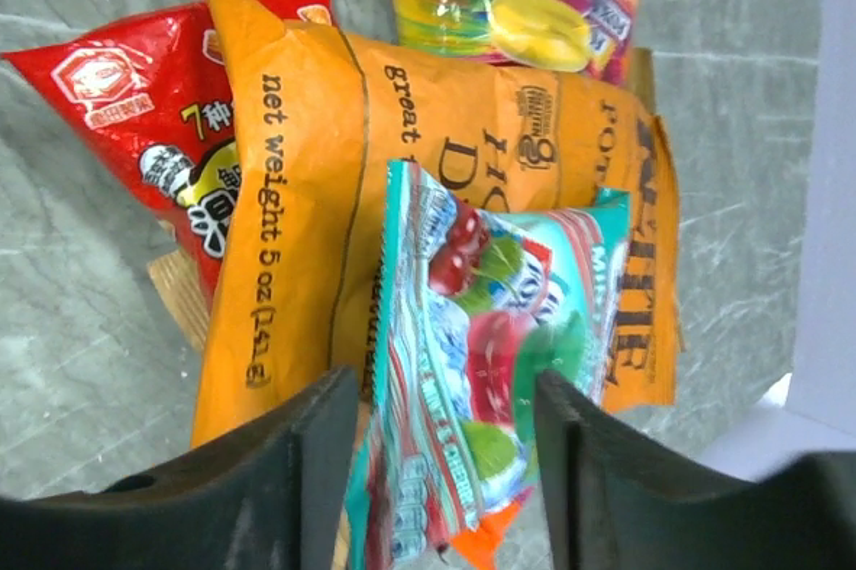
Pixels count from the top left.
Working leftmost-first in the camera view, which should be grasped before the other, the orange packet at column 332, row 103 or the multicolour packet at column 548, row 16?
The orange packet.
After turning the picture upside down, would the multicolour packet at column 548, row 16 end up nearer the top edge than the orange packet at column 332, row 103?
No.
If the multicolour packet at column 548, row 16 were moved slightly rightward in the frame, would it get farther from the orange packet at column 332, row 103 in the image?
Yes.
